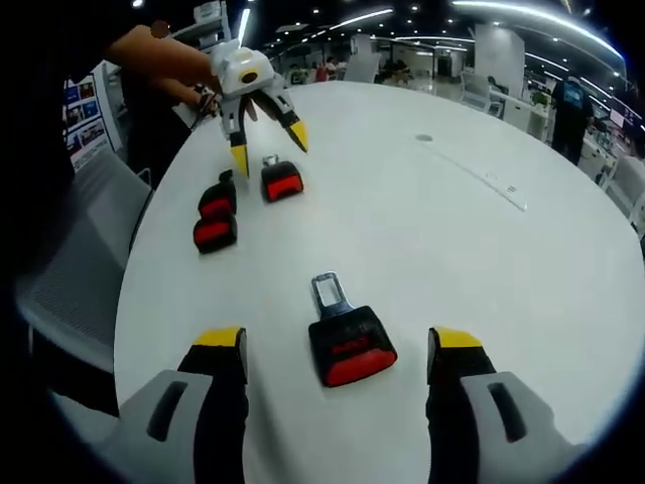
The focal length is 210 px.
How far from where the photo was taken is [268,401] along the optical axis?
0.377 feet

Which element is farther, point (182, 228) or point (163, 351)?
point (182, 228)

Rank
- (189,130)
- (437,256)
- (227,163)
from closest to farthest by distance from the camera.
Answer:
(437,256), (227,163), (189,130)

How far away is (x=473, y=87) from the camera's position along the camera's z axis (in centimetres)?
151.7

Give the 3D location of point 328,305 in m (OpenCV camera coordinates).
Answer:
(-0.001, 0.052, 0.161)

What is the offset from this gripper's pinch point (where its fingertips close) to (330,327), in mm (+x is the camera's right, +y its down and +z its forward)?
(-3, -4, 3)

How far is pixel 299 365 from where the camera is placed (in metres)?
0.135

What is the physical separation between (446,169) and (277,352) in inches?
13.72

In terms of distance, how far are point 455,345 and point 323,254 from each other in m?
0.151

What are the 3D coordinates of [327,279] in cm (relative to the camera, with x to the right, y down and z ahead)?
(-0.1, 3.5, 17.9)

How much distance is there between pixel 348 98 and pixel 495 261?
0.790 metres

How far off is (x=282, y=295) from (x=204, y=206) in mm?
164

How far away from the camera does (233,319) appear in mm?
166

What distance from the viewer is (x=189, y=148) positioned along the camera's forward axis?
0.589 m

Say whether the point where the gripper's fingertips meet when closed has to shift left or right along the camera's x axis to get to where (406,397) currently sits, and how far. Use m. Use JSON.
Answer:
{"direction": "right", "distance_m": 0.050}

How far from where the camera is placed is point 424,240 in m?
0.207

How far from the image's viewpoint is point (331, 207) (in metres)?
0.260

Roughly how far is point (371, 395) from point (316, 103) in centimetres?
84.7

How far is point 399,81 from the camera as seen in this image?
3489 mm

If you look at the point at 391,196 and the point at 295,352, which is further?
the point at 391,196

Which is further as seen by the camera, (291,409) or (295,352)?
(295,352)

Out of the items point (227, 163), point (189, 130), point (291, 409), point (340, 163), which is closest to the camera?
point (291, 409)

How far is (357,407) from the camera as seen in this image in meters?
0.109

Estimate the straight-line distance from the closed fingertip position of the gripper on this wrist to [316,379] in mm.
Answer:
41

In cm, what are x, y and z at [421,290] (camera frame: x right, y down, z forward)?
(8.1, 4.6, 16.8)

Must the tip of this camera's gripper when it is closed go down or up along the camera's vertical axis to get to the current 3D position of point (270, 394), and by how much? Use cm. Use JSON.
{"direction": "down", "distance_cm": 5.2}

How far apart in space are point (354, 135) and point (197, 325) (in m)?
0.431
